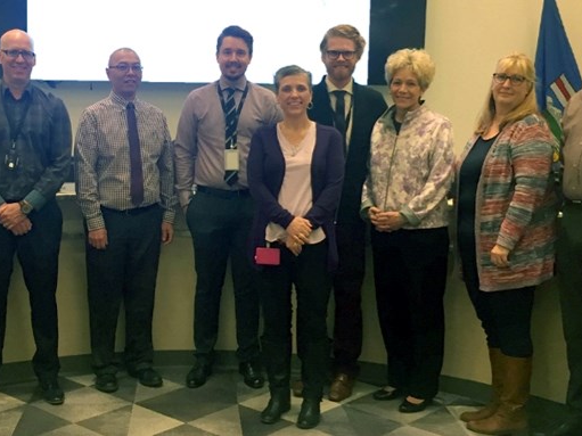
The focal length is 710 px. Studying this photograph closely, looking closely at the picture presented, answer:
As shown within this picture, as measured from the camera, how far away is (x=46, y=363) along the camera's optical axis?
3380 millimetres

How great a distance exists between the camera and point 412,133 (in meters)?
3.12

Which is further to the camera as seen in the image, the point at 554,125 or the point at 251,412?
the point at 554,125

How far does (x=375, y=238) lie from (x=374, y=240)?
16 millimetres

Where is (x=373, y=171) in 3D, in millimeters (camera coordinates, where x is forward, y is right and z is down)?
(3219, 367, -210)

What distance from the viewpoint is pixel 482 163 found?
2.92 meters

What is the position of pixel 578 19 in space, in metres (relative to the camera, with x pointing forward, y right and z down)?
(4.74, 1.87, -1.29)

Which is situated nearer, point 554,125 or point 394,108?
point 394,108

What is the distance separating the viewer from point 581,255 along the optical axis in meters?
2.74

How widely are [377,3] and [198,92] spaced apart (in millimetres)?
1760

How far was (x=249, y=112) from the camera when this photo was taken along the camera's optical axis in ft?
11.5

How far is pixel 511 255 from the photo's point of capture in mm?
2845

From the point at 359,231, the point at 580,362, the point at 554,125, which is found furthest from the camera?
the point at 554,125

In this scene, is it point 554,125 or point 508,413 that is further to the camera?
point 554,125

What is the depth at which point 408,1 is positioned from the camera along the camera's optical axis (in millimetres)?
4720

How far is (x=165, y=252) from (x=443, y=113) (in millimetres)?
2269

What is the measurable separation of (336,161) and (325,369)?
2.94ft

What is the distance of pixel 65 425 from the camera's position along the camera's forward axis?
3.05m

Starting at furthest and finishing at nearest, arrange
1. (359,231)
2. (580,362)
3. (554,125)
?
1. (554,125)
2. (359,231)
3. (580,362)

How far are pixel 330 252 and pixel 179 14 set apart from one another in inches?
99.0

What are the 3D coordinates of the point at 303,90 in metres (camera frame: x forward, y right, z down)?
(2.94, 0.05, -0.53)

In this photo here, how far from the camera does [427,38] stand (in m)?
4.84

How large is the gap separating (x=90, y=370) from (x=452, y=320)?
75.0 inches
